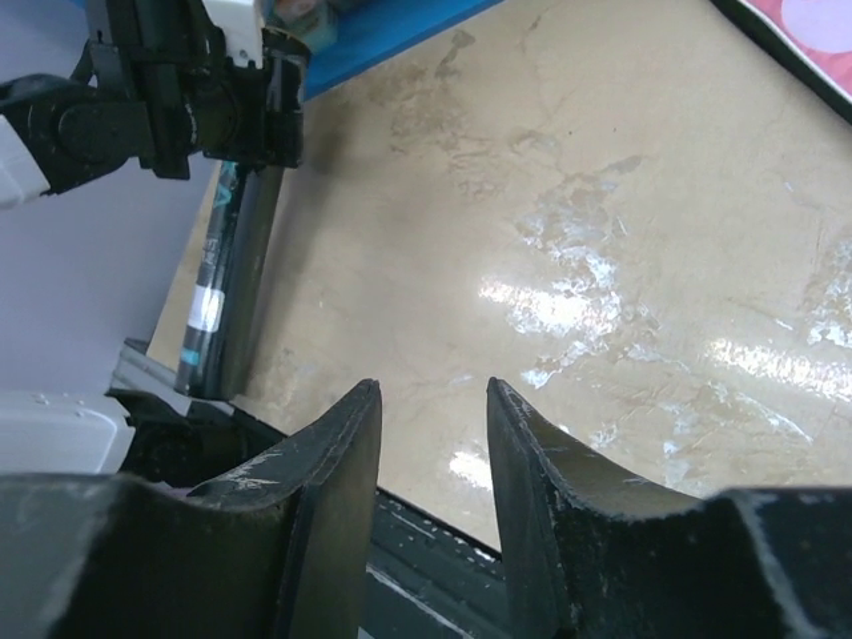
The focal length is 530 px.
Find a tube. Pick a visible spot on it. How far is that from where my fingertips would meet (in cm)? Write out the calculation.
Where the fingertips would meet: at (431, 390), depth ≈ 14.9 cm
Tube: at (226, 266), depth ≈ 53.2 cm
Ahead = object depth − fingertip depth = 53.2 − 14.9 = 38.3 cm
Right of the fingertips ≈ -21.2 cm
Down from the fingertips ≈ -8.0 cm
Distance = √(ahead² + right² + down²) = √(38.3² + (-21.2)² + (-8.0)²) = 44.5 cm
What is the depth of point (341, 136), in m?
0.610
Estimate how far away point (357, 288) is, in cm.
54.8
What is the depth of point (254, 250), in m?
0.545
